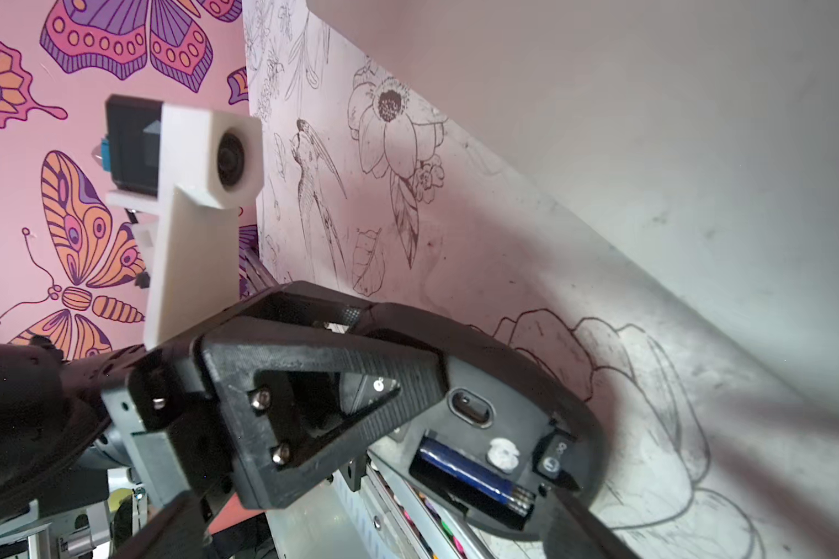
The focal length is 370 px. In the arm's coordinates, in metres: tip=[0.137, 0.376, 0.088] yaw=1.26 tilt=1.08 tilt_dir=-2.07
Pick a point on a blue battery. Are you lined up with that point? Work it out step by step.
Blue battery: pixel (443, 457)
Going straight down, the gripper lands at: (514, 448)
Gap right in the picture: about -0.018 m
Gap up in the picture: about -0.011 m
Picture right, in the arm's axes = (cos(yaw), sin(yaw)) = (cos(1.26), sin(1.26)) = (0.306, 0.952)
Picture up, in the arm's axes = (-sin(yaw), cos(yaw)) = (-0.952, 0.306)
Move = gap right * picture right + gap up * picture up = -0.018 * (0.306, 0.952) + (-0.011) * (-0.952, 0.306) = (0.005, -0.021) m
New position = tip + move = (0.137, 0.376) + (0.005, -0.021) = (0.142, 0.355) m
Distance to move = sqrt(0.005^2 + (-0.021)^2) = 0.022 m
Lined up (within 0.02 m)? 0.022 >= 0.02, so no
